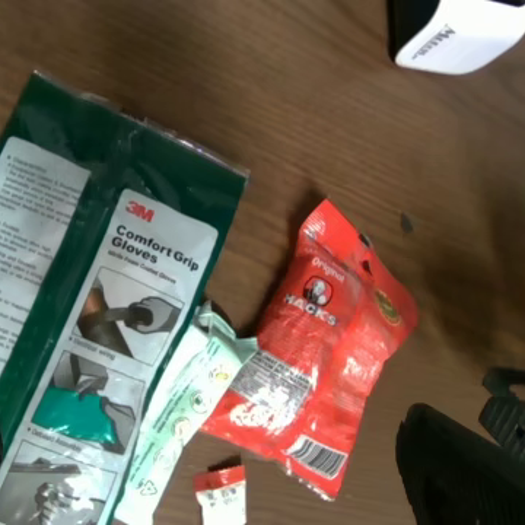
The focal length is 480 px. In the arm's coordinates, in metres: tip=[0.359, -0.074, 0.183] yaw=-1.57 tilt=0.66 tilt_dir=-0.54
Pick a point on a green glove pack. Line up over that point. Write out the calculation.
Green glove pack: pixel (54, 312)
Where the gripper would land: (77, 357)
Error right in the picture ≈ -0.011 m
Error up in the picture ≈ 0.023 m
Picture right, in the arm's axes = (cos(yaw), sin(yaw)) = (cos(-1.57), sin(-1.57)) = (0.001, -1.000)
Picture up, in the arm's axes = (-sin(yaw), cos(yaw)) = (1.000, 0.001)
Move = error right · picture right + error up · picture up = -0.011 · (0.001, -1.000) + 0.023 · (1.000, 0.001) = (0.023, 0.011) m
Goal = tip + move = (0.359, -0.074) + (0.023, 0.011) = (0.382, -0.063) m
Length of the move = √(0.023² + 0.011²) = 0.025 m
Lined up before moving (within 0.02 m)? 0.025 ≥ 0.02, so no
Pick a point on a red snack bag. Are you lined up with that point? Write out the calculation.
Red snack bag: pixel (340, 315)
Where the gripper would land: (77, 357)
Error right in the picture ≈ 0.154 m
Error up in the picture ≈ 0.022 m
Picture right, in the arm's axes = (cos(yaw), sin(yaw)) = (cos(-1.57), sin(-1.57)) = (0.001, -1.000)
Picture up, in the arm's axes = (-sin(yaw), cos(yaw)) = (1.000, 0.001)
Move = error right · picture right + error up · picture up = 0.154 · (0.001, -1.000) + 0.022 · (1.000, 0.001) = (0.022, -0.154) m
Goal = tip + move = (0.359, -0.074) + (0.022, -0.154) = (0.381, -0.228) m
Length of the move = √(0.022² + (-0.154)²) = 0.156 m
Lined up (within 0.02 m)? 0.156 ≥ 0.02, so no
